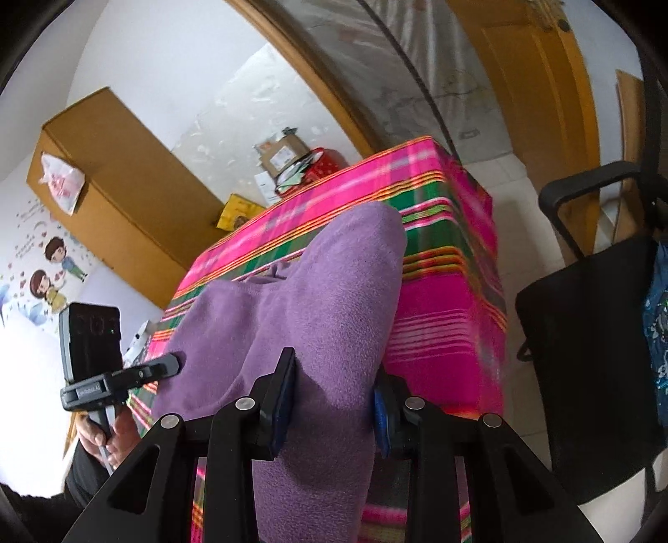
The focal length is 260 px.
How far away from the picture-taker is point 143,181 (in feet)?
3.542

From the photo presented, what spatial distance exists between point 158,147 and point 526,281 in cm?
208.1

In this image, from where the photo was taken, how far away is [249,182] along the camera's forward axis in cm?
142.0

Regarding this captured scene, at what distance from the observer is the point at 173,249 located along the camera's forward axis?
1212mm

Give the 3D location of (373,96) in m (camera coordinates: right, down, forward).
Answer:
(0.221, -1.053, 1.123)

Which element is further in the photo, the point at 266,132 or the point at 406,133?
the point at 406,133

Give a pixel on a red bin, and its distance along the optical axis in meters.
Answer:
(322, 166), 1.087 meters

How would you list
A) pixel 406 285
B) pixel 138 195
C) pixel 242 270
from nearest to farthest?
pixel 406 285, pixel 242 270, pixel 138 195

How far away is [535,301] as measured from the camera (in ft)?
1.218

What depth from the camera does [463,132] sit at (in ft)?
3.862

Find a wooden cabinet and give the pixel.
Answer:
[113, 188]

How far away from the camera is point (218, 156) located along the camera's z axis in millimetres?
1284

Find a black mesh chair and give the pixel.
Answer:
[592, 334]

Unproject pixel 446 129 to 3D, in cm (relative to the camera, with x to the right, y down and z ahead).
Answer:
(65.4, -91.5, 118.4)

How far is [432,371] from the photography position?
5.85 inches

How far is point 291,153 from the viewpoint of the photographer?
1116 mm

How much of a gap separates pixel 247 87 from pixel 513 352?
1.596 metres

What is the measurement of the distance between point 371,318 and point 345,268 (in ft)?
0.090

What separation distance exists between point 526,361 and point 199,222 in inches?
68.15

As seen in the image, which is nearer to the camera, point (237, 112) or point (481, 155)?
point (237, 112)
